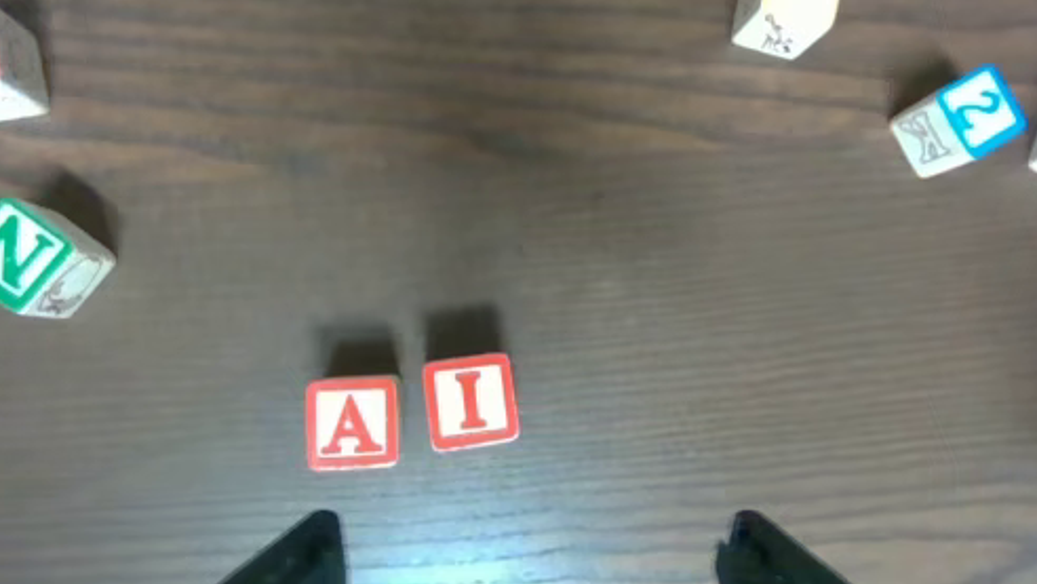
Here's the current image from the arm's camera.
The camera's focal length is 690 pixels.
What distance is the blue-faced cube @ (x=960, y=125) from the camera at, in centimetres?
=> around 26.3 centimetres
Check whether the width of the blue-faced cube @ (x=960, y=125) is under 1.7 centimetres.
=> no
